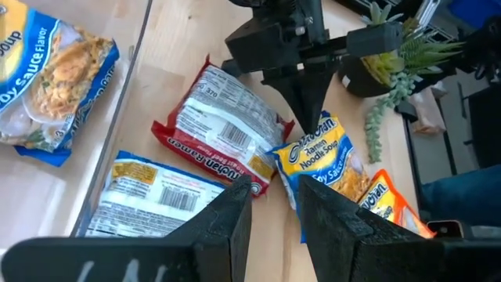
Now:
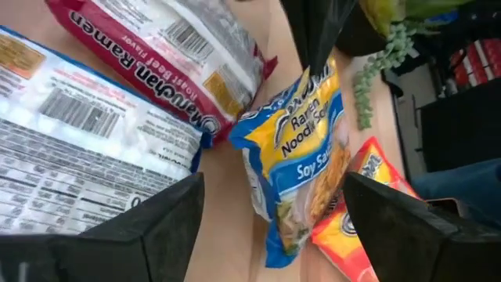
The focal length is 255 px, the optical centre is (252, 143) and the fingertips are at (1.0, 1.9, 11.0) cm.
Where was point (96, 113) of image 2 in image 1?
[185, 197]
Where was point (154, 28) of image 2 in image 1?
[214, 134]
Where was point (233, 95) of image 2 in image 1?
[267, 166]
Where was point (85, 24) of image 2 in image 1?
[176, 143]
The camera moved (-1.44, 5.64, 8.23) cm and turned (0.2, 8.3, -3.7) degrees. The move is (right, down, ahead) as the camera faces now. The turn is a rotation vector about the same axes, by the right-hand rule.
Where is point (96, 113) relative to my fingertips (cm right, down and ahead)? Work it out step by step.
In image 1: (185, 197)
Lens distortion: small
Corrected for the turn = (185, 197) rotated by (-0.2, -8.3, 3.7) degrees = (140, 195)
Shift in y = 195 − 113 = 82 px
Pixels from centre = 195 − 143 = 52 px
Depth = (focal length × move down − pixels from centre × move ahead) ÷ shift = (255 × 5.64 − 52 × 8.23) ÷ 82 = (1438.2 − 427.96) ÷ 82 = 1010.24 ÷ 82 = 12.3 cm
Right of the camera = (x − centre x) × depth ÷ focal length = (96 − 252) × 12.3 ÷ 255 = -7.5 cm
Down from the camera = (y − centre y) × depth ÷ focal length = (113 − 143) × 12.3 ÷ 255 = -1.4 cm
From the fingertips = (right, down, depth) − fingertips = (-7.5, -1.4, 12.3) − (1.0, 1.9, 11.0) = (-8.5, -3.3, 1.3) cm
Between the fingers? no
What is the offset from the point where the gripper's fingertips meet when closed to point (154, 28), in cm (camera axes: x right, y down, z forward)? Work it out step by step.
In image 1: (214, 134)
Lens distortion: small
Corrected for the turn = (214, 134) rotated by (-0.2, -8.3, 3.7) degrees = (176, 131)
Shift in y = 131 − 28 = 103 px
Pixels from centre = 131 − 143 = -12 px
Depth = (focal length × move down − pixels from centre × move ahead) ÷ shift = (255 × 5.64 − (-12) × 8.23) ÷ 103 = (1438.2 − (-98.76)) ÷ 103 = 1536.96 ÷ 103 = 14.9 cm
Right of the camera = (x − centre x) × depth ÷ focal length = (154 − 252) × 14.9 ÷ 255 = -5.7 cm
Down from the camera = (y − centre y) × depth ÷ focal length = (28 − 143) × 14.9 ÷ 255 = -6.7 cm
From the fingertips = (right, down, depth) − fingertips = (-5.7, -6.7, 14.9) − (1.0, 1.9, 11.0) = (-6.7, -8.6, 3.9) cm
Between the fingers? no
